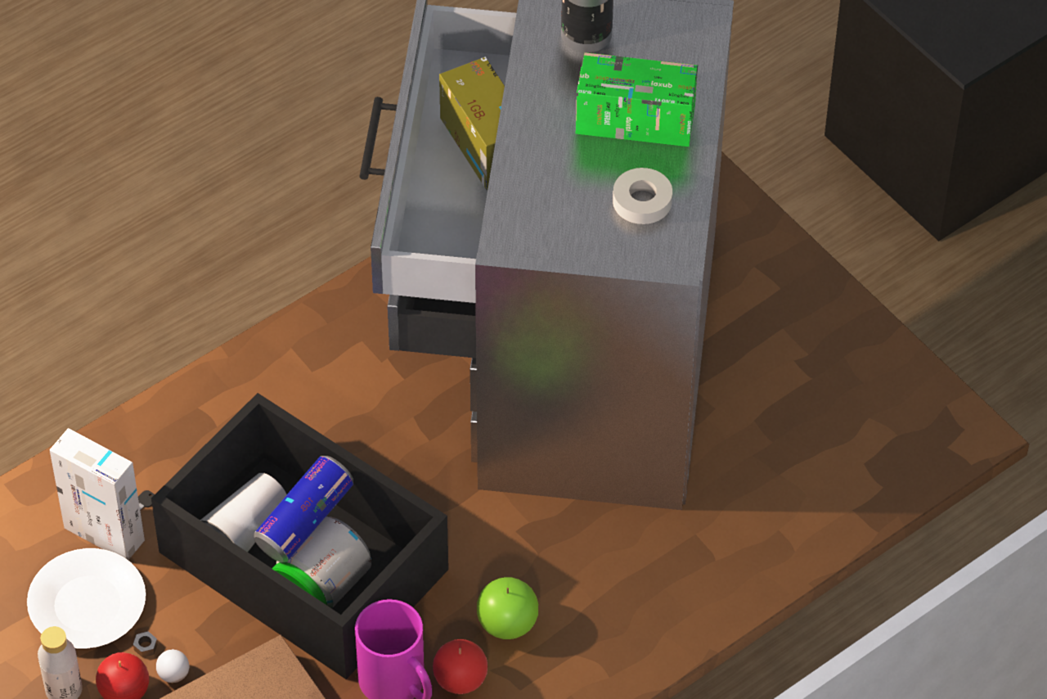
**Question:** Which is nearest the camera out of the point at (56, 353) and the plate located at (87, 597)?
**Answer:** the plate located at (87, 597)

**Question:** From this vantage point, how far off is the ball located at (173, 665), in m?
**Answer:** ~4.05 m

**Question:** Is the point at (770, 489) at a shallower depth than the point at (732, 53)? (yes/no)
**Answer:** yes

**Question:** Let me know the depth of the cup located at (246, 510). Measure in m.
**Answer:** ~4.15 m

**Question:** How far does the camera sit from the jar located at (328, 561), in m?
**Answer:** ~4.08 m

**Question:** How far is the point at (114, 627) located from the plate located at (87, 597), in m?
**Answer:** ~0.06 m

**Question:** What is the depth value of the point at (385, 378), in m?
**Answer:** ~4.35 m

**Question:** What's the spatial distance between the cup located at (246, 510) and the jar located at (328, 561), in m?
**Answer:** ~0.14 m

